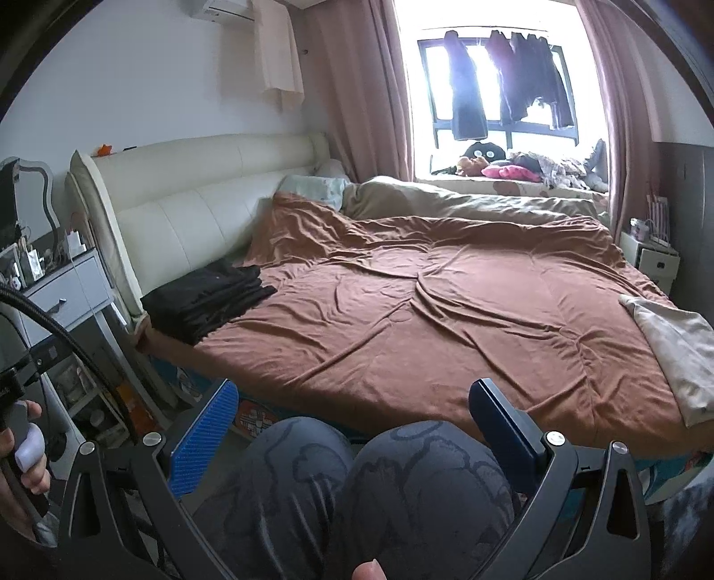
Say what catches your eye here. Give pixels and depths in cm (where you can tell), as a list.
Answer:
- beige quilt [469, 201]: 121.3 cm
- cream padded headboard [188, 210]: 118.7 cm
- beige cloth [678, 353]
- wrinkled rust-brown duvet [424, 312]
- wide bed [313, 404]: 44.7 cm

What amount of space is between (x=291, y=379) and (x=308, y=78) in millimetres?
2289

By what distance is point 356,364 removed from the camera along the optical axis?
48.3cm

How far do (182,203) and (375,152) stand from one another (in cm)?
134.7

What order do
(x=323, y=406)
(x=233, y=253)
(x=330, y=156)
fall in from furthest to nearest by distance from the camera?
(x=330, y=156), (x=233, y=253), (x=323, y=406)

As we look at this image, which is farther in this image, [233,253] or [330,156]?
[330,156]

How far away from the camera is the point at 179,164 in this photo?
1.117 m

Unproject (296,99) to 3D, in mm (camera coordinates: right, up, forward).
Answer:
(-459, 1533, 1695)

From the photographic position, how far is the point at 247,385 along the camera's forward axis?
0.497 metres

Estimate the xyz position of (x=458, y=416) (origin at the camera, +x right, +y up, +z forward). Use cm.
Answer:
(13.7, -15.6, 33.9)

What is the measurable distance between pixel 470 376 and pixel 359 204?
4.070 ft

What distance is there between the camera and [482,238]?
0.996 meters

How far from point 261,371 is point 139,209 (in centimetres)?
109.4

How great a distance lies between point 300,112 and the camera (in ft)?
5.960

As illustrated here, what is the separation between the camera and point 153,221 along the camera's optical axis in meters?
1.023

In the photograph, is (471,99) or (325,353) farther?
(471,99)

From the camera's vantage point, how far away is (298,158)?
1.895 meters

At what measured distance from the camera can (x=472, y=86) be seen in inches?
66.94
